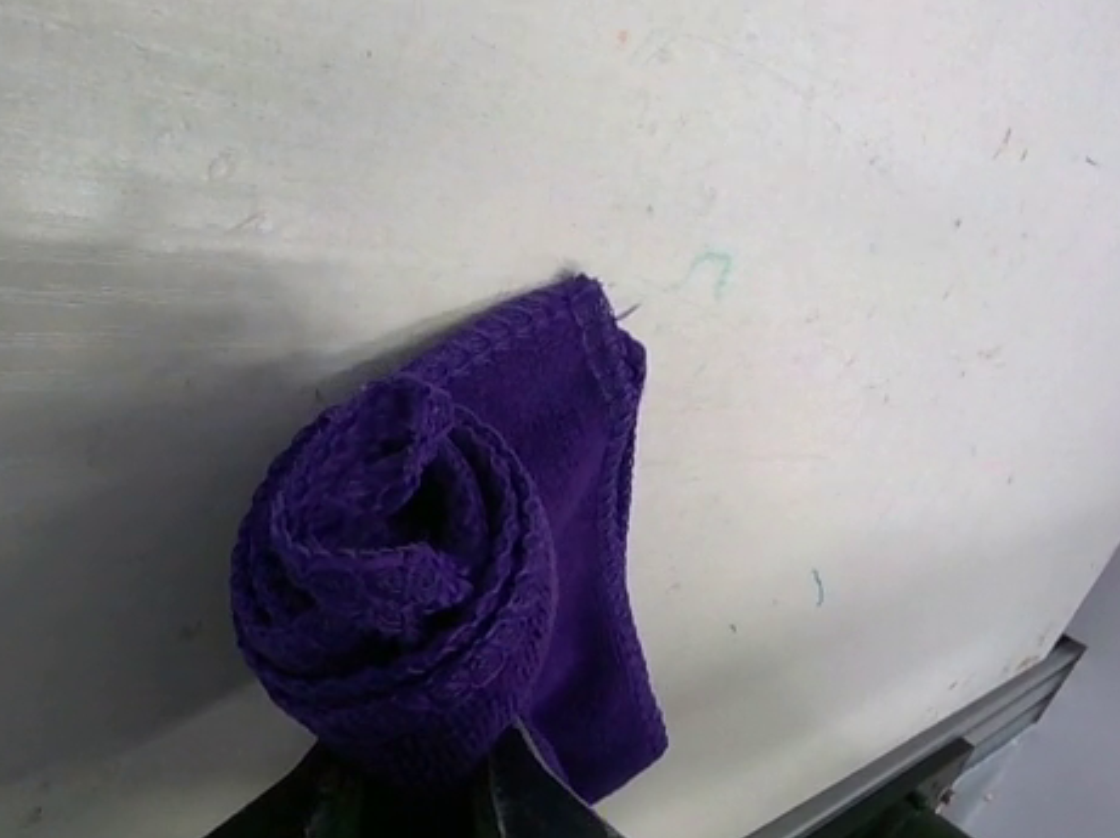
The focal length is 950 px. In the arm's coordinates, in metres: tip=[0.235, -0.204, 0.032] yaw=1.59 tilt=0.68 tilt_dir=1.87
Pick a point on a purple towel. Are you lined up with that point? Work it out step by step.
Purple towel: pixel (431, 576)
Spot straight below the gripper: (349, 612)
Gap right in the image: about -0.011 m (measured parallel to the ground, though from here the point appears right of the landing spot)
Gap up in the image: about 0.040 m
Image right, in the arm's axes = (cos(yaw), sin(yaw)) = (cos(1.59), sin(1.59)) = (-0.019, 1.000)
Image up, in the arm's axes = (-sin(yaw), cos(yaw)) = (-1.000, -0.019)
Move = gap right * image right + gap up * image up = -0.011 * (-0.019, 1.000) + 0.040 * (-1.000, -0.019) = (-0.040, -0.012) m
New position = tip + move = (0.235, -0.204) + (-0.040, -0.012) = (0.195, -0.216) m
Length of the move = sqrt((-0.040)^2 + (-0.012)^2) = 0.042 m
Lined up (within 0.02 m)? 0.042 >= 0.02, so no
